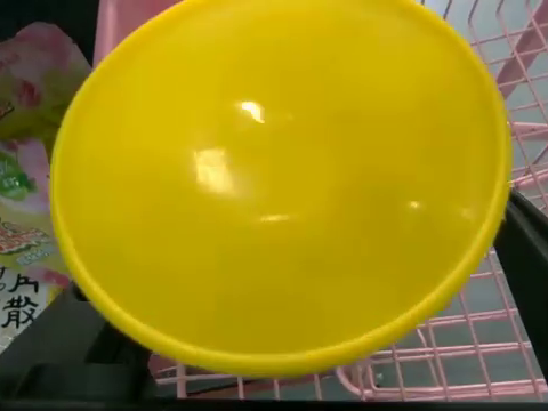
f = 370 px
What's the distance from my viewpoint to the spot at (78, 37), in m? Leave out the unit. 0.287
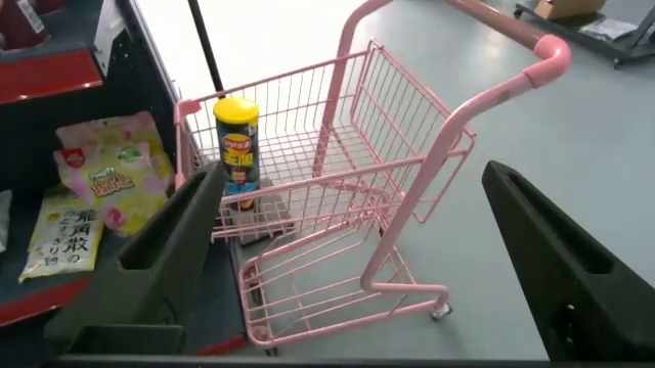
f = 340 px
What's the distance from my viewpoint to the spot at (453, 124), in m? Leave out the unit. 0.460
